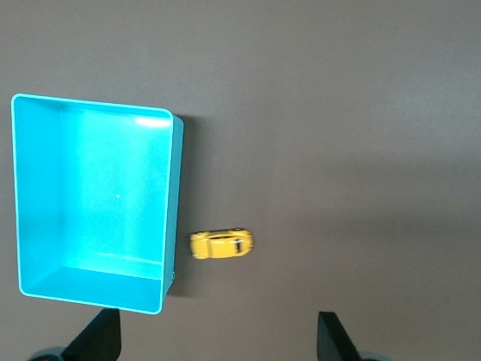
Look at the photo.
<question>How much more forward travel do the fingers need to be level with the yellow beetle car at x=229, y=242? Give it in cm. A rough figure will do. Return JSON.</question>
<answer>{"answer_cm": 42}</answer>
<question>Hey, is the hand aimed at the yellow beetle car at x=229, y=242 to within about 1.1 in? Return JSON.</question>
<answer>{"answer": false}</answer>
